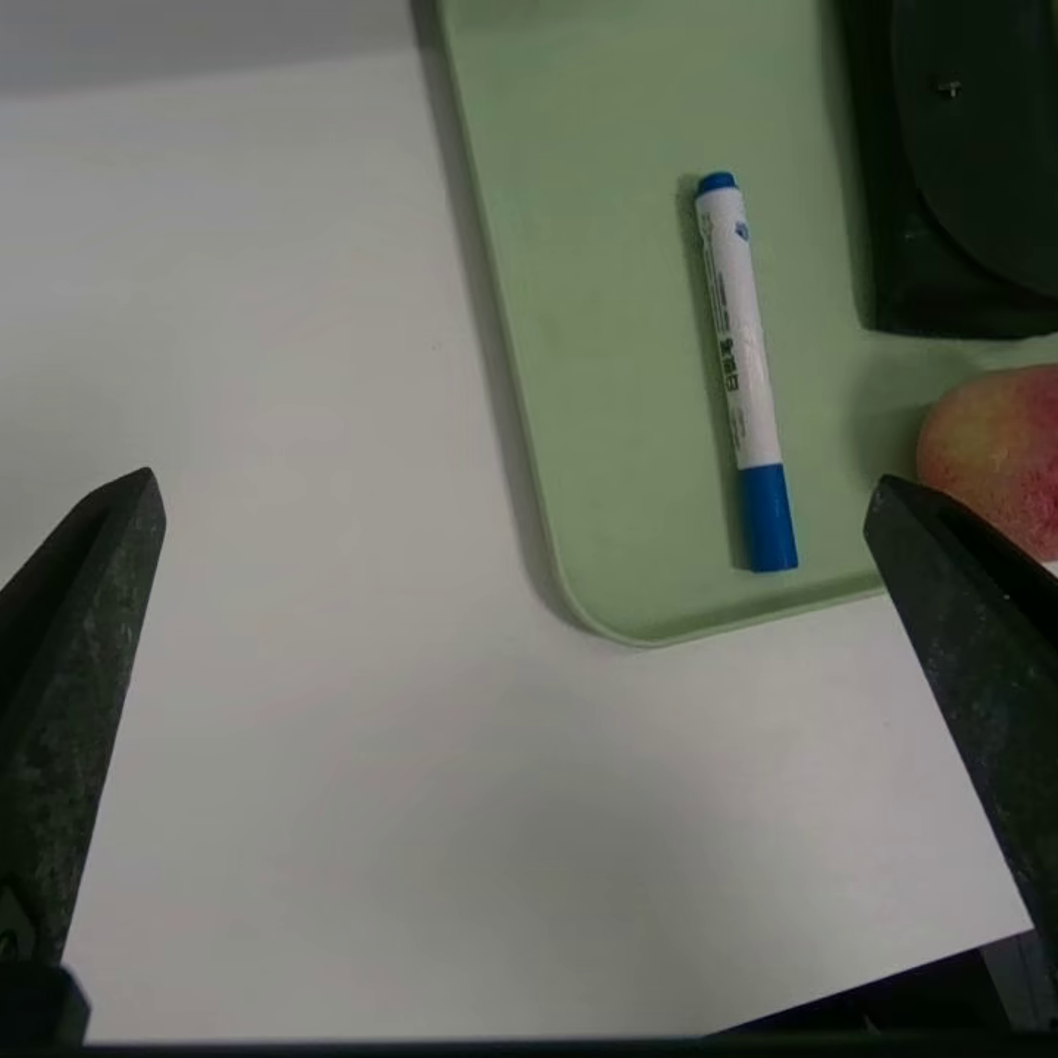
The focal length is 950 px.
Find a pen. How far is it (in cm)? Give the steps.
Position in the image: (716, 196)
Opposite edges: (715, 172), (774, 570)
Size in the image = √((774 − 715)² + (570 − 172)²) = 402 px
Real size ≈ 14.3 cm
Distance from the camera = focal length × real size ÷ size in the image = 950 × 14.3 ÷ 402 = 33.8 cm
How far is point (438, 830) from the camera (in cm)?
32.2
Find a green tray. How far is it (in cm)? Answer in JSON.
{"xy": [625, 93], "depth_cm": 34.8}
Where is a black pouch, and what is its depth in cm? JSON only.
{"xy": [957, 83], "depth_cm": 33.4}
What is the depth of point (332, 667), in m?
0.319
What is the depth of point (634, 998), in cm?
33.1
